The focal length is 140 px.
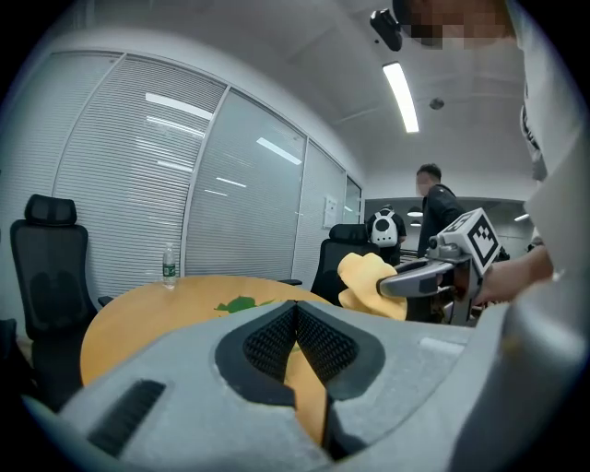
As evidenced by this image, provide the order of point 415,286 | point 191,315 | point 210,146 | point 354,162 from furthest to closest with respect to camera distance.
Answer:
1. point 354,162
2. point 210,146
3. point 191,315
4. point 415,286

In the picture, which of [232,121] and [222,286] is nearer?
[222,286]

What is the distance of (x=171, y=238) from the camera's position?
0.76 meters

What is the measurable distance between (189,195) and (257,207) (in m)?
0.57

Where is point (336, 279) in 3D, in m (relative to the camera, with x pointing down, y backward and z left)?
(0.363, -1.052, -0.319)

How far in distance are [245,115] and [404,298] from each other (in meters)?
1.62

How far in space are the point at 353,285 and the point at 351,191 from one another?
288.0 centimetres

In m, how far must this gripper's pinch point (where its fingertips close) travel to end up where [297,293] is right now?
0.74

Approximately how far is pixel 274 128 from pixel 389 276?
1.67 m

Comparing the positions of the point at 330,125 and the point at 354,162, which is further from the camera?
the point at 354,162

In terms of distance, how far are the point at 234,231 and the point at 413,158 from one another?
373.6 centimetres

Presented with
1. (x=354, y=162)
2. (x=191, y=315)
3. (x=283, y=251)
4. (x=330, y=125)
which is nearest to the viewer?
(x=191, y=315)

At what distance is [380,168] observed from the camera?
112.83 inches

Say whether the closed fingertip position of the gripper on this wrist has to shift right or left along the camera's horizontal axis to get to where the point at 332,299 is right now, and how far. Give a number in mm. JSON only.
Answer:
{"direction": "right", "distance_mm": 272}

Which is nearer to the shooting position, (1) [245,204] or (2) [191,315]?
(2) [191,315]

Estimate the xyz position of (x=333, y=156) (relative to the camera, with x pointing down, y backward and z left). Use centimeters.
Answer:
(-124.7, -201.8, -58.3)

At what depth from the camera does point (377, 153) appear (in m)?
2.88

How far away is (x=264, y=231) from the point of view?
129.6 centimetres

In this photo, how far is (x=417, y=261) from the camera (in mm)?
194

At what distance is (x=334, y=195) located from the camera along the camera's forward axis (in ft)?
7.01

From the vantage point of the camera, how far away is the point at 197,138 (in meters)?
0.80

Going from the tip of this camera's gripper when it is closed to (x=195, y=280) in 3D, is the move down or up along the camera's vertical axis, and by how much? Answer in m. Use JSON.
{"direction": "down", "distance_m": 0.226}

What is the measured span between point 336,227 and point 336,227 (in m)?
0.01

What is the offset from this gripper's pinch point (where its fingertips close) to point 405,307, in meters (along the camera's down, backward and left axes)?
(0.049, -0.041, -0.142)

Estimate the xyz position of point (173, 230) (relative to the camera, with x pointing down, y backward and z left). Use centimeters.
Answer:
(-2.2, -77.1, 84.0)

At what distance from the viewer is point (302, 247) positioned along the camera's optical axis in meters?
1.68

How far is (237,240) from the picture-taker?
111.5 cm
